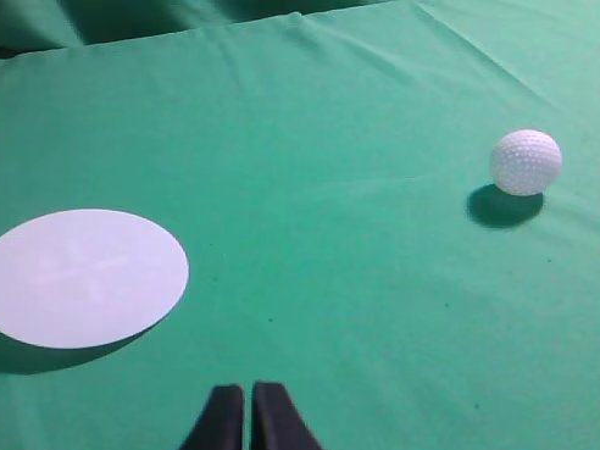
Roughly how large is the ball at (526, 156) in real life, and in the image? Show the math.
Physical size ≈ 3.9 cm
Endpoints: (526, 129), (526, 195)
Apparent size = 195 - 129 = 66 px
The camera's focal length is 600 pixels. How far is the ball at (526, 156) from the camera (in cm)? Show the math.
Depth = focal length × physical size / apparent size = 600 × 3.9 / 66 = 35.5 cm
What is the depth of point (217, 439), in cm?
9.3
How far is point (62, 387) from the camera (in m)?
0.291
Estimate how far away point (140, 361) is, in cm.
30.0
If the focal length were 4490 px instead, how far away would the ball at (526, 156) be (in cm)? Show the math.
Depth = focal length × physical size / apparent size = 4490 × 3.9 / 66 = 265.3 cm
